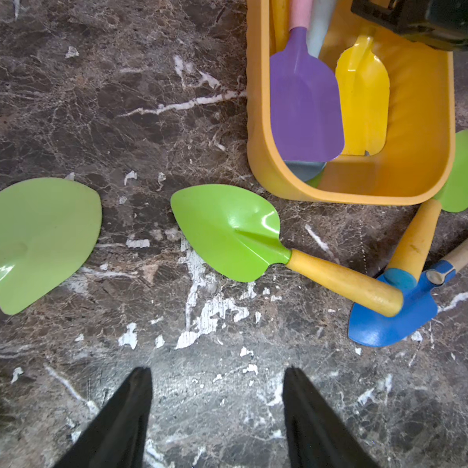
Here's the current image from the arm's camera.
The fingertips would come level with the bright green shovel at pixel (23, 239) after a forward move of 10.7 cm.
With respect to the gripper tips, the lateral displacement of the purple scoop at pixel (304, 91) is 7.1 cm right.
Relative to the gripper, the bright green shovel at pixel (23, 239) is on the left.
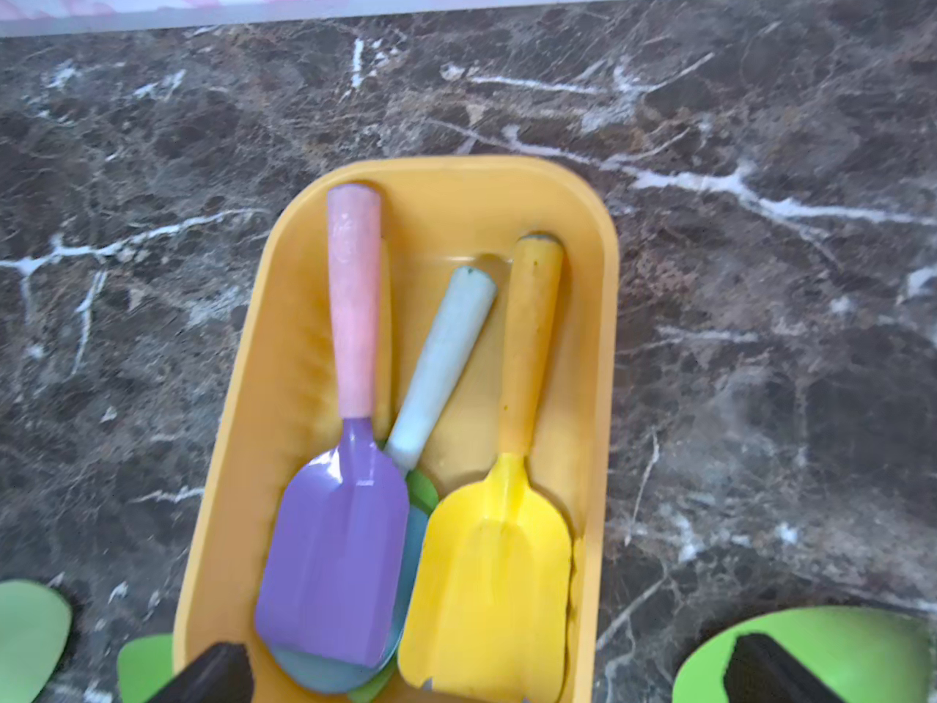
The fingertips would come level with the purple shovel at pixel (342, 520) after a forward move of 11.9 cm.
With respect to the gripper tips, the lateral displacement of the bright green shovel at pixel (869, 652) is 15.3 cm right.
Relative to the gripper, the purple shovel at pixel (342, 520) is on the left.
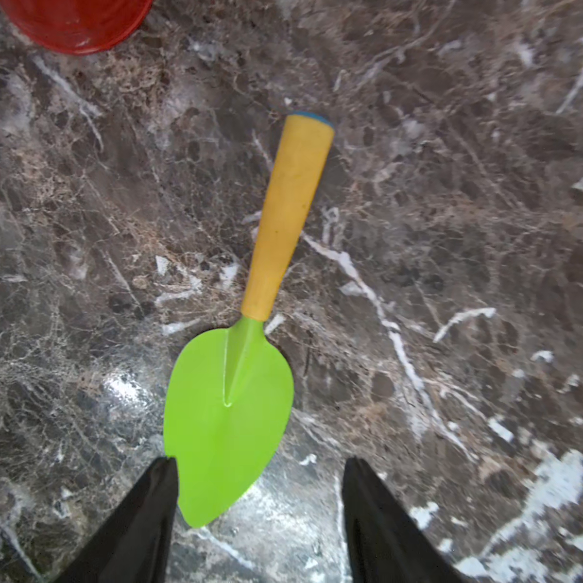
The fingertips would come level with the shovel at pixel (229, 393) after a forward move of 8.1 cm.
With respect to the gripper tips, the lateral displacement of the shovel at pixel (229, 393) is 1.7 cm left.
